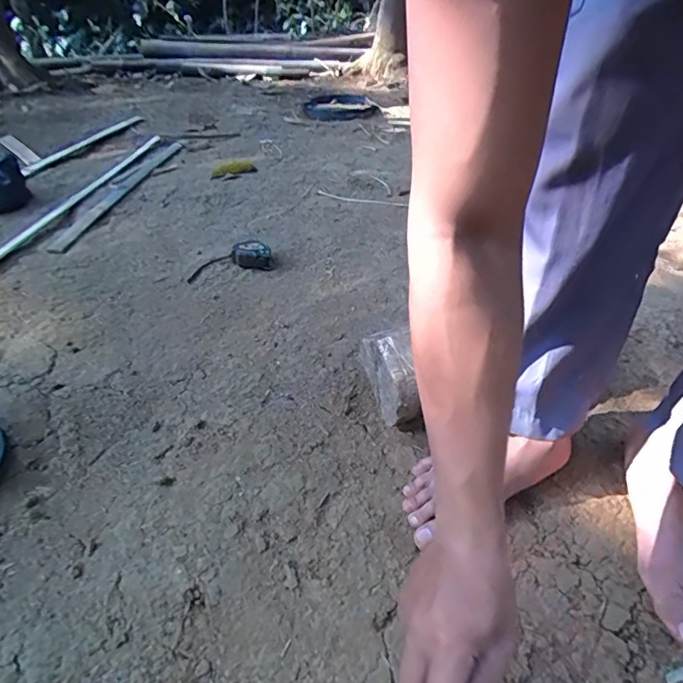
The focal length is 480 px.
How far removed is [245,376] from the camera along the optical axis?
2.444ft

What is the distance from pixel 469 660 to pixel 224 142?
1666mm

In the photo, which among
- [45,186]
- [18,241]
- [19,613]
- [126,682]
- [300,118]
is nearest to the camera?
[126,682]

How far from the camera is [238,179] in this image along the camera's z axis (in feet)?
4.530

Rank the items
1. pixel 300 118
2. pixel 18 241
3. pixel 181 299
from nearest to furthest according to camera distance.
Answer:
pixel 181 299, pixel 18 241, pixel 300 118

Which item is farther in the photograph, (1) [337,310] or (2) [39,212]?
(2) [39,212]

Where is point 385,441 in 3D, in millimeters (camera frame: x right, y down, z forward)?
(61, 139, 660)

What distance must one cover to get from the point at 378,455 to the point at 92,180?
1305mm

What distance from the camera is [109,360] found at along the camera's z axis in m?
0.799

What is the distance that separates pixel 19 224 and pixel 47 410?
756mm

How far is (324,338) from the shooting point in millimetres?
800

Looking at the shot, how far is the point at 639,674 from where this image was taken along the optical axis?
0.461m

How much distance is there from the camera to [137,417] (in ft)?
2.352

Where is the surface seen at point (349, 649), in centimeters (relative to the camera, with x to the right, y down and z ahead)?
(0.8, 29.8, 46.1)

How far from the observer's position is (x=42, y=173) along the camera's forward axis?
1543 mm

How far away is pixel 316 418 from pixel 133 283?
545 millimetres

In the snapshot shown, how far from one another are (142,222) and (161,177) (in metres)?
0.291

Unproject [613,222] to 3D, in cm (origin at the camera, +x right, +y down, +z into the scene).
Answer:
(22.5, -9.8, 39.4)

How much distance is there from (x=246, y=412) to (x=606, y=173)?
1.701 ft

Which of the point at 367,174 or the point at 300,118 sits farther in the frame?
the point at 300,118

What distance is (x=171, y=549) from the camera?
53.6 centimetres

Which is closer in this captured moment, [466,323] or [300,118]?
[466,323]

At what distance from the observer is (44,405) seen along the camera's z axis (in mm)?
728
